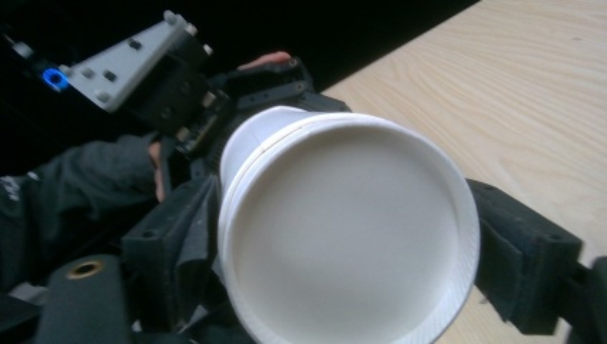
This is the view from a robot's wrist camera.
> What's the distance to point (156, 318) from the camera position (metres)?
0.066
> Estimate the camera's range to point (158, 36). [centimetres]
15.8
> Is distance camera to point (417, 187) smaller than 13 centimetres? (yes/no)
Yes.
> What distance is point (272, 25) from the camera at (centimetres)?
61.1
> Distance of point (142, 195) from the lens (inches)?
13.2
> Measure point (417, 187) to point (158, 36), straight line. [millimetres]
150
